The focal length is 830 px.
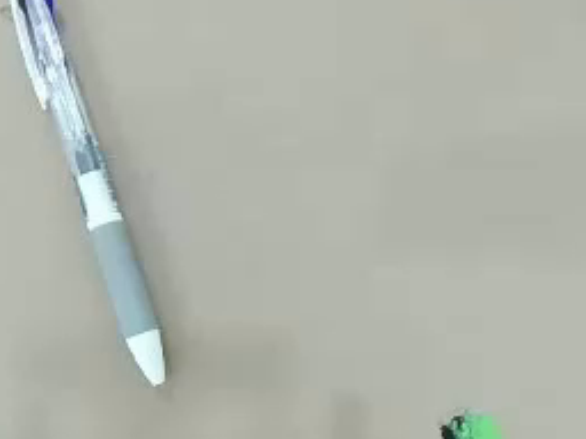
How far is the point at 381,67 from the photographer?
10.05 inches

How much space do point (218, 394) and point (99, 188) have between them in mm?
72

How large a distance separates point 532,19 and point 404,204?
0.07m

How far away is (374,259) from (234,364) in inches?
2.06

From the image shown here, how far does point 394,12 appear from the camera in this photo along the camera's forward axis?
0.26 metres

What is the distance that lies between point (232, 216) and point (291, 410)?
0.202 feet

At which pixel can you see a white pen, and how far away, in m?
(83, 172), 0.248 m

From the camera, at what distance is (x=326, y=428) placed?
9.62 inches

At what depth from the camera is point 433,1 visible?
0.844 feet

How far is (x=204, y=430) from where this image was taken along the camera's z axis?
0.24 m

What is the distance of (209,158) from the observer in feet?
0.83

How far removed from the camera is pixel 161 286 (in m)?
0.25

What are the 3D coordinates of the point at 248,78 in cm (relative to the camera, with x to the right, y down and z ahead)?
(-1.3, -4.4, 25.5)

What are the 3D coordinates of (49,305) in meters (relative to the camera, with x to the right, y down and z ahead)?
(-0.075, 0.027, 0.249)

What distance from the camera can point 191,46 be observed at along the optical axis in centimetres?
25.7
